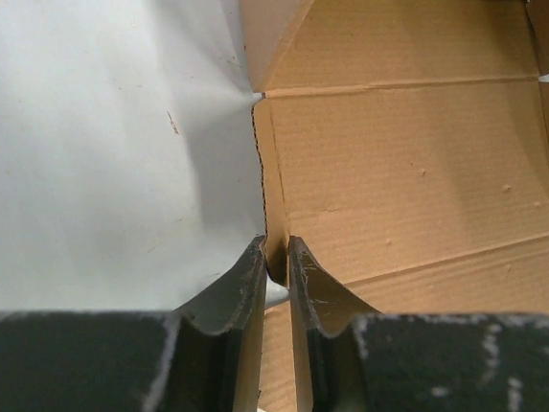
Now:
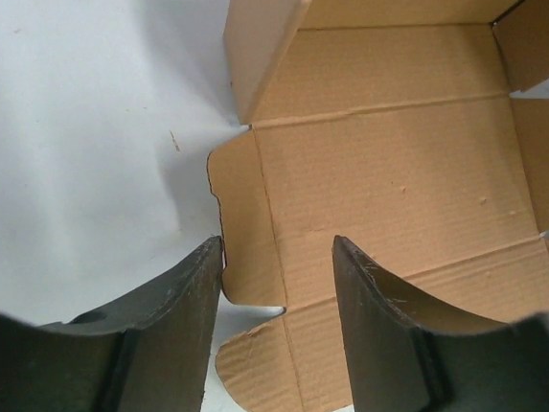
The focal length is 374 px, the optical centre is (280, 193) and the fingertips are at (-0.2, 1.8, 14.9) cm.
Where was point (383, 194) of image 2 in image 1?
[402, 177]
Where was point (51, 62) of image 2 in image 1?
[37, 34]
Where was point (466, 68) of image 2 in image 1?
[495, 47]
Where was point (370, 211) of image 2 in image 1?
[387, 193]
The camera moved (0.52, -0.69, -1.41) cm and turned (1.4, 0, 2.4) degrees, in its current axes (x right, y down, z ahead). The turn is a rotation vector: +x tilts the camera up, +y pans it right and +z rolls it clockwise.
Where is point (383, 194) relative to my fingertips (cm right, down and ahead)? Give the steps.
In image 1: (402, 177)
Lens distortion: small
Without the rotation = (402, 177) rotated by (-1.4, 0, -2.4) degrees = (401, 181)
Disparity in x = 401 - 383 = 18 px
Pixels from centre = 401 - 280 = 121 px
Depth = (focal length × move right - pixels from centre × move ahead) / disparity = (374 × 0.52 - 121 × (-1.41)) / 18 = (194.48 - (-170.61)) / 18 = 365.09 / 18 = 20.3 cm
Right of the camera = (x - centre x) × depth / focal length = (383 - 280) × 20.3 / 374 = 5.6 cm
Down from the camera = (y - centre y) × depth / focal length = (194 - 193) × 20.3 / 374 = 0.1 cm
From the fingertips = (right, down, depth) - fingertips = (5.6, 0.1, 20.3) - (-0.2, 1.8, 14.9) = (5.8, -1.7, 5.4) cm
Between the fingers? no
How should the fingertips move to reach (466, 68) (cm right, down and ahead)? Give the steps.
In image 1: (495, 47)
Lens distortion: small
Without the rotation = (495, 47) rotated by (-1.4, 0, -2.4) degrees = (487, 49)
Disparity in x = 487 - 466 = 21 px
Pixels from centre = 487 - 280 = 207 px
Depth = (focal length × move right - pixels from centre × move ahead) / disparity = (374 × 0.52 - 207 × (-1.41)) / 21 = (194.48 - (-291.87)) / 21 = 486.35 / 21 = 23.2 cm
Right of the camera ≈ 11.8 cm
Down from the camera ≈ -7.9 cm
From the fingertips = (right, down, depth) - fingertips = (11.8, -7.9, 23.2) - (-0.2, 1.8, 14.9) = (12.0, -9.7, 8.3) cm
Between the fingers? no
